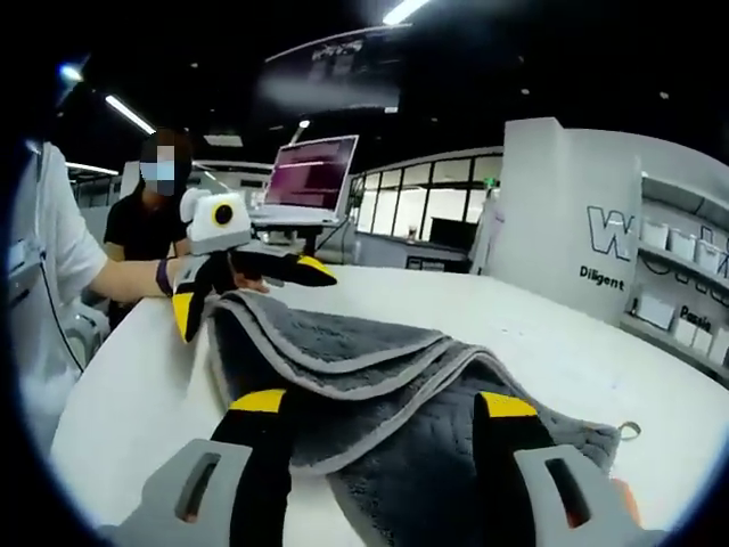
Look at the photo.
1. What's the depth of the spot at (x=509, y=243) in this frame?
2.45 m
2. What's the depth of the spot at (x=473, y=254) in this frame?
2.58 m
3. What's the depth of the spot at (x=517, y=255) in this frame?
2.39 m
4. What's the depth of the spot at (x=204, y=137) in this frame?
2.95 m
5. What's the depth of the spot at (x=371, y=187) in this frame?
6.07 m
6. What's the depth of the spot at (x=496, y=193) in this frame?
2.47 m
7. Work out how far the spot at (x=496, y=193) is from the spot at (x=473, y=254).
0.82 m
